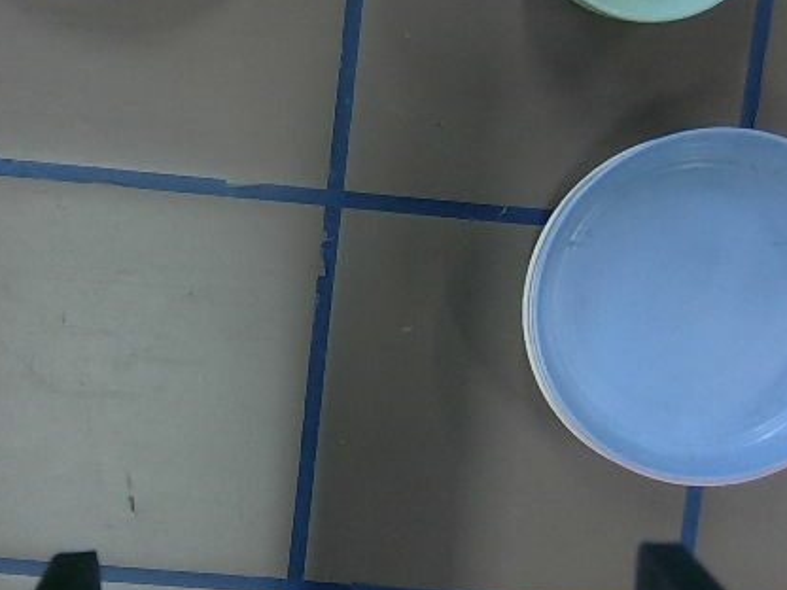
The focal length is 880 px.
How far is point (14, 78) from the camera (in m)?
0.505
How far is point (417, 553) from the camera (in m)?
0.537
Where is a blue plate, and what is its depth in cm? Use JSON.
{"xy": [702, 277], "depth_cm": 52.0}
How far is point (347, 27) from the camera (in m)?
0.509
